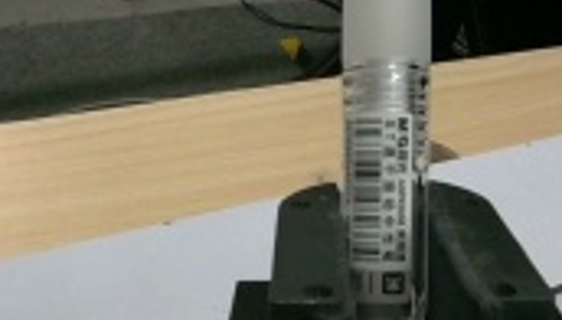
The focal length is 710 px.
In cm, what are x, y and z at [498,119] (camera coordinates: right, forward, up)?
(13.1, 42.1, 2.4)

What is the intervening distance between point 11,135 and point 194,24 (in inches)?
52.96

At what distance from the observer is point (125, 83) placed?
1.443 m

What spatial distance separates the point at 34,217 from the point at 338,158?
5.96 inches

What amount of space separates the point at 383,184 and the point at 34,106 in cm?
134.4

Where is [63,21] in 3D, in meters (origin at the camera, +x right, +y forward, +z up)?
(-0.462, 1.559, 0.295)

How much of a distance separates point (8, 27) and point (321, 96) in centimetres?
126.3

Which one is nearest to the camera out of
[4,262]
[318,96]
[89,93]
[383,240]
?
[383,240]

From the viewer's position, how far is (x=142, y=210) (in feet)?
1.038

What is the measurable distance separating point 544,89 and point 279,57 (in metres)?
1.181

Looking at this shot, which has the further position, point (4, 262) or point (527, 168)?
point (527, 168)

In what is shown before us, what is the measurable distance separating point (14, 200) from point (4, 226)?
16 mm

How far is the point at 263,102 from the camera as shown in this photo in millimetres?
392

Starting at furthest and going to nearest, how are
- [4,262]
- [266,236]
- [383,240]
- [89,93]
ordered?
[89,93]
[266,236]
[4,262]
[383,240]

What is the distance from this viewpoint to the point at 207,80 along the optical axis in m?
1.499

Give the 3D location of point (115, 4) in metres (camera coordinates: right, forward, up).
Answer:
(-0.371, 1.648, 0.350)

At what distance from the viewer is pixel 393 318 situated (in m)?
0.091

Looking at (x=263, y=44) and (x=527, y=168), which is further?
(x=263, y=44)

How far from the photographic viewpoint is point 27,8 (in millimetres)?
1569

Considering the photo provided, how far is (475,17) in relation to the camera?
1.326 meters

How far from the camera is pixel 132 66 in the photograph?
1.482 m

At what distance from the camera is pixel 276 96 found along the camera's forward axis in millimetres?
399

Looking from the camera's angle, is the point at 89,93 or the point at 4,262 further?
the point at 89,93
